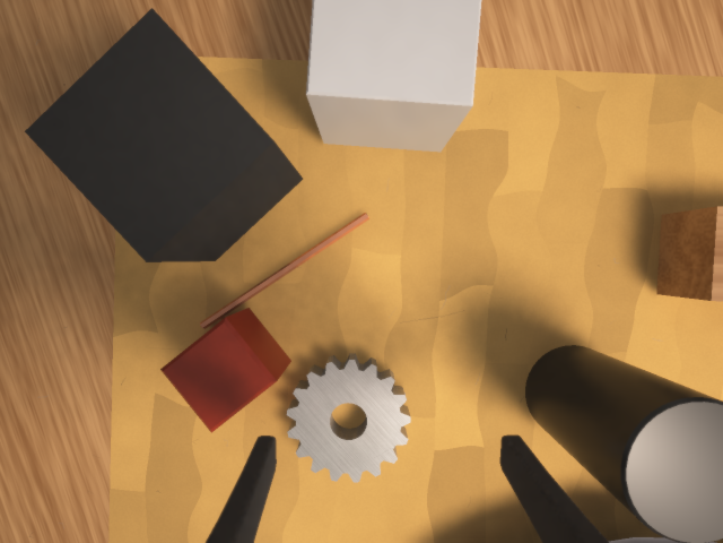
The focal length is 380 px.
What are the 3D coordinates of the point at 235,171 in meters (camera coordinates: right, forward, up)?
(-0.033, 0.101, 0.026)

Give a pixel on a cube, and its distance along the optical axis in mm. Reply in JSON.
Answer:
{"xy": [164, 148], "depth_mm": 101}

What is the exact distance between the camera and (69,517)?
153 millimetres

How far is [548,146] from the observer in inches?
5.74

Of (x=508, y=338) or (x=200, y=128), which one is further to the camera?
(x=508, y=338)

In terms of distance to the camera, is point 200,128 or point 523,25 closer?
point 200,128

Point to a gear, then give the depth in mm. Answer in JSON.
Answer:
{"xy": [338, 439], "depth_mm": 140}

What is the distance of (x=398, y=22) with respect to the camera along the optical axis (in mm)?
101

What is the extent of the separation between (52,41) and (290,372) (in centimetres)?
15.8

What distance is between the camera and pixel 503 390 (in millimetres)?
149

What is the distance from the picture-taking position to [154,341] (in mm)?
150

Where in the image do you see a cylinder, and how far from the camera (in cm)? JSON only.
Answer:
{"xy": [636, 438], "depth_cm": 9.1}

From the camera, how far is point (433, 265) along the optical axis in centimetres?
14.8

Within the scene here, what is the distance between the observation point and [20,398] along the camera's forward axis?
0.498 feet

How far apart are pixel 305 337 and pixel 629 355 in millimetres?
126

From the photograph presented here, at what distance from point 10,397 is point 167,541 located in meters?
0.09

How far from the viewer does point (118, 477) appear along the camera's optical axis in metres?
0.15

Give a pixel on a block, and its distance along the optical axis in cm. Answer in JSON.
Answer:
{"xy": [227, 368], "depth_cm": 12.2}

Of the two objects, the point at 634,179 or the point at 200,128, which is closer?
the point at 200,128

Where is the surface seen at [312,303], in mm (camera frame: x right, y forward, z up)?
(-19, 149, -13)

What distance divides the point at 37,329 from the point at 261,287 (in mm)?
92
